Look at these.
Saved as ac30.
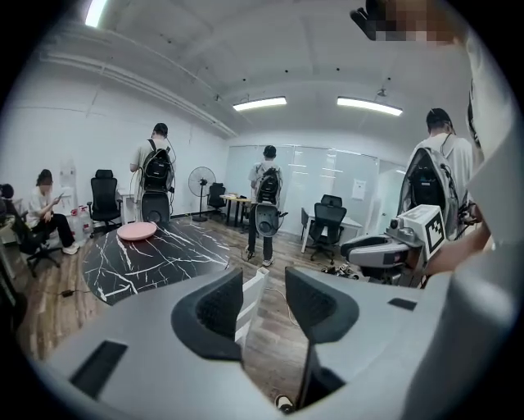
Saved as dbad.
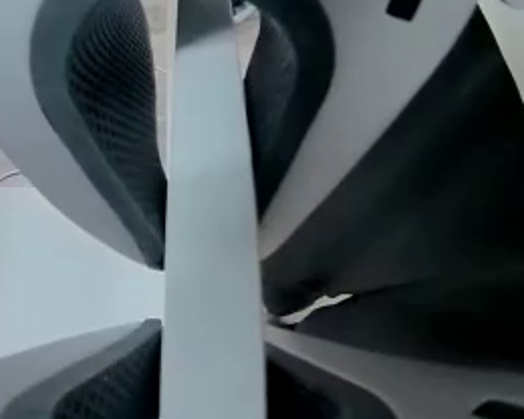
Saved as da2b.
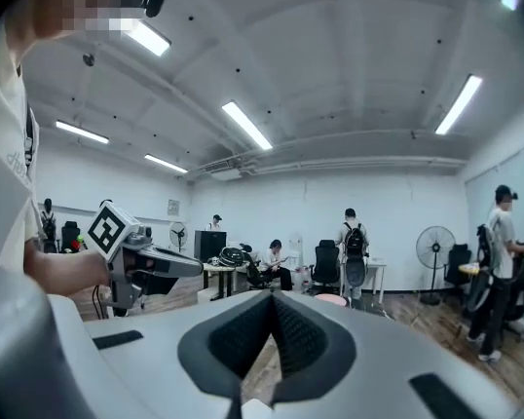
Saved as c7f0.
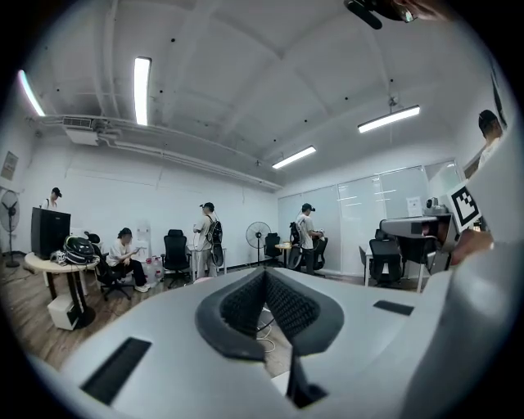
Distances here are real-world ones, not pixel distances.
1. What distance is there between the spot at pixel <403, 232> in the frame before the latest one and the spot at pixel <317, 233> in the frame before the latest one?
1.81 meters
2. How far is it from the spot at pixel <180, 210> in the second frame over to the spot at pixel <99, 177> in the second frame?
0.03 meters
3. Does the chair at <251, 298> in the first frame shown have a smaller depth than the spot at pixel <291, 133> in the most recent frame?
yes
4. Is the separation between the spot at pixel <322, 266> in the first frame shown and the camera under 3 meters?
yes
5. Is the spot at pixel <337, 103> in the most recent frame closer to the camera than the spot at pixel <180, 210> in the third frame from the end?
no
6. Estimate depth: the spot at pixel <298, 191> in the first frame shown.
3.02 meters
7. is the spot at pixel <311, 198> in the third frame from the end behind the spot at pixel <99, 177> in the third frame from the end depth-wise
yes
